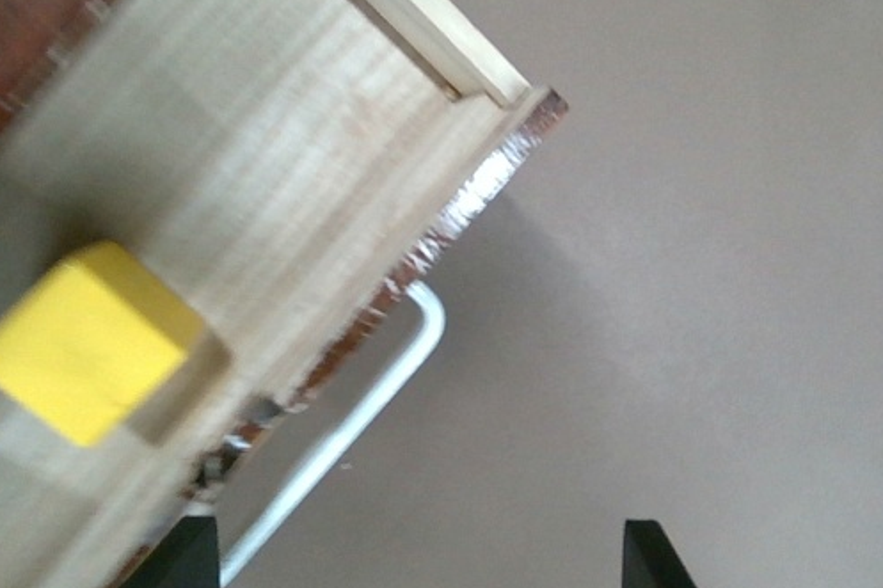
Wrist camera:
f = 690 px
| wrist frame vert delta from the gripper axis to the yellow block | Up by 44 mm |
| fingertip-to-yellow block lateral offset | Left by 109 mm |
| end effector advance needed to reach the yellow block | 65 mm |
